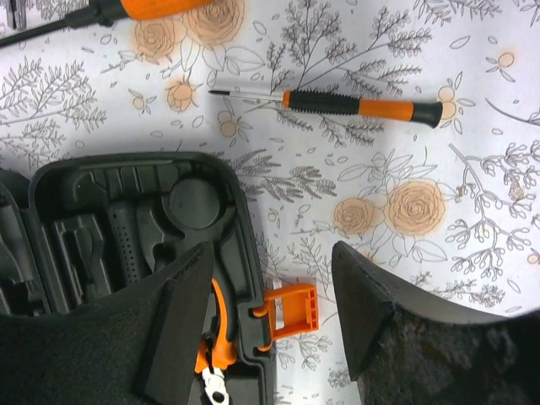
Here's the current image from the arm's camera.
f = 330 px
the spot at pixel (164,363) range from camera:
3.3 inches
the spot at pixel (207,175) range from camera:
8.3 inches
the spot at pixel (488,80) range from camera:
7.8 inches
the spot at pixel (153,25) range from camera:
8.2 inches
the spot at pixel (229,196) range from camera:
8.2 inches
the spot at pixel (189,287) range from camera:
4.2 inches
